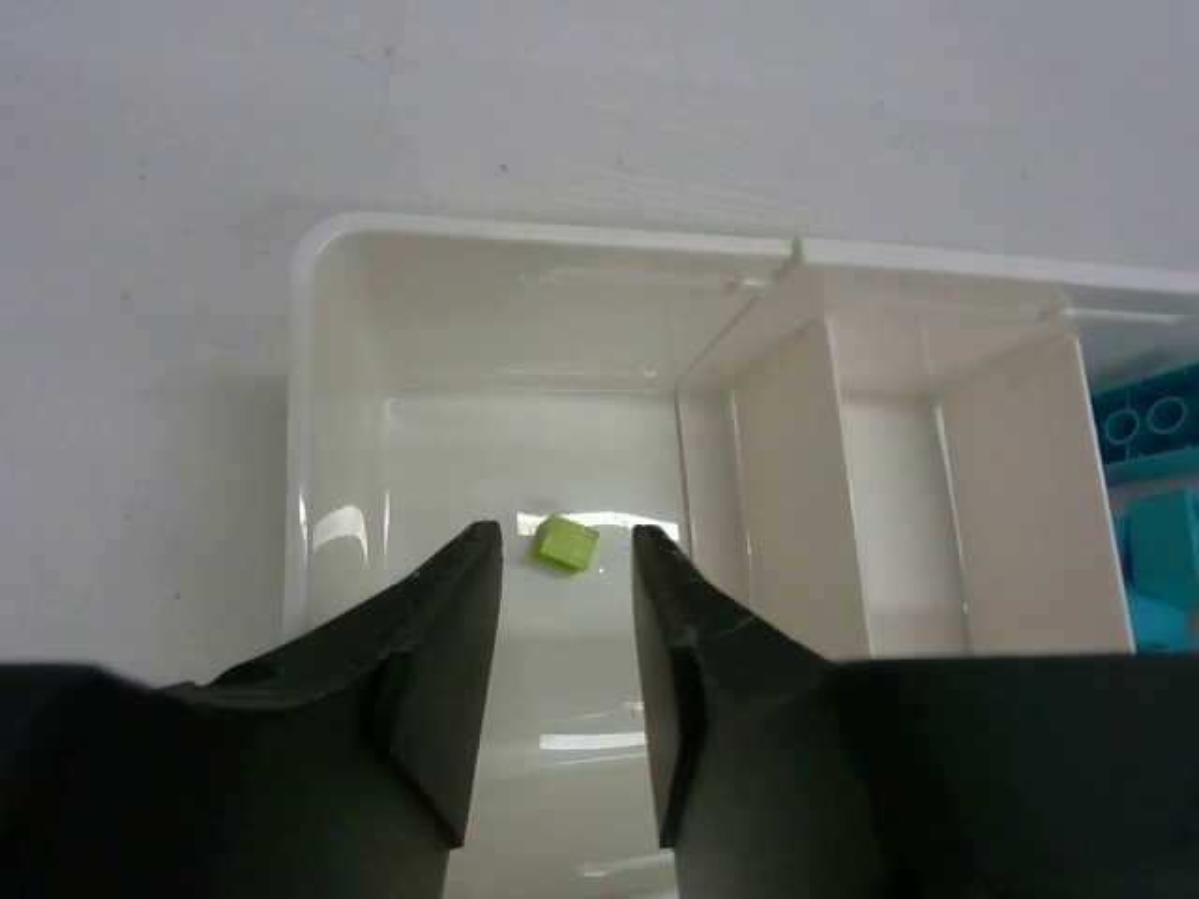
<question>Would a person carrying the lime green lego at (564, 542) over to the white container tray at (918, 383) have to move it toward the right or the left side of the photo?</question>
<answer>right</answer>
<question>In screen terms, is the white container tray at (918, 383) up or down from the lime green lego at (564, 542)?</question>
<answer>up</answer>
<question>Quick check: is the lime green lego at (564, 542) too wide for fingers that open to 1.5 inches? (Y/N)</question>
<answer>N</answer>
